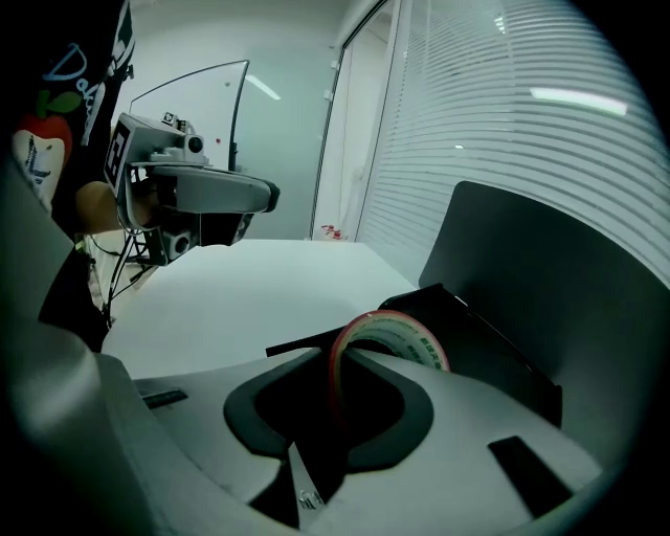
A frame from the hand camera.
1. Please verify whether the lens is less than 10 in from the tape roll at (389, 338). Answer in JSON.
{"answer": true}
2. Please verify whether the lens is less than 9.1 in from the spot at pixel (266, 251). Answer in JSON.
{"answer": false}
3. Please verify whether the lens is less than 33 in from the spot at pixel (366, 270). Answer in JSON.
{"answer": true}
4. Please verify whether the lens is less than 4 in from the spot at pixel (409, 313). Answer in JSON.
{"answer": false}
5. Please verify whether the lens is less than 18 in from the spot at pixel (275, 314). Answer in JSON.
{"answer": true}
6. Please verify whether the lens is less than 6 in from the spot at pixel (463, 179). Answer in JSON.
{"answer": false}
